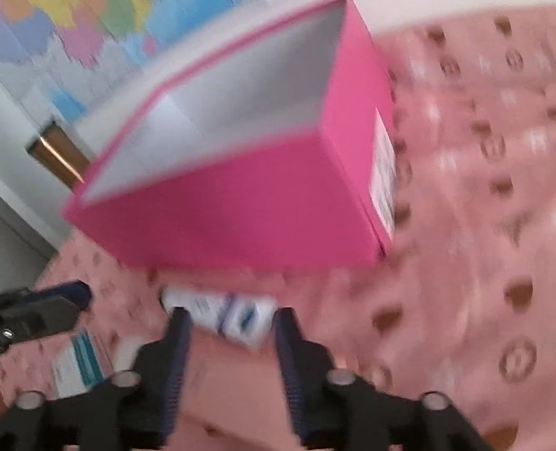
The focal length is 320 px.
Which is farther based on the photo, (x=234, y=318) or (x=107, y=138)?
(x=107, y=138)

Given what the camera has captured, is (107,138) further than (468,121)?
Yes

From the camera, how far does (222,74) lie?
1.221 feet

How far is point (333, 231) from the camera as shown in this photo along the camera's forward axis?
175mm

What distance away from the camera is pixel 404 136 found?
0.259 metres

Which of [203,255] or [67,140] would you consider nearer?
[203,255]

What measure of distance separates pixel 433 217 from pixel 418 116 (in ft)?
0.396

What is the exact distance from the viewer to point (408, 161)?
23.5 cm

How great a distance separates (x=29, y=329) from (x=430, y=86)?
0.382m

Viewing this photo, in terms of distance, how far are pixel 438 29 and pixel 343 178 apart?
25.0 centimetres

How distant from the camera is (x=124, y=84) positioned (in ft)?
1.553

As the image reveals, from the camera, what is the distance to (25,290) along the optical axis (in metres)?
0.166

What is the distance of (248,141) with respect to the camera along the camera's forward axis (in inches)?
15.01

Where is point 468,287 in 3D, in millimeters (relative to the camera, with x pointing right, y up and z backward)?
(104, -32, -151)

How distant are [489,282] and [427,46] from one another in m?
0.250

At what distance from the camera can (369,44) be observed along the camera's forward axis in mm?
248

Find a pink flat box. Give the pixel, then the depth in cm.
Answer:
(244, 411), 14.9 cm

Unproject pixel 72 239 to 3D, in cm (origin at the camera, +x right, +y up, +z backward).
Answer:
(-38.0, -2.4, -51.4)
